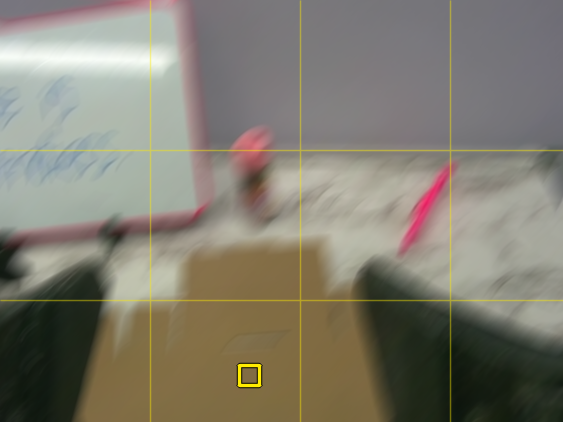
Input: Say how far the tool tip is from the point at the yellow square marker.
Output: 330 millimeters
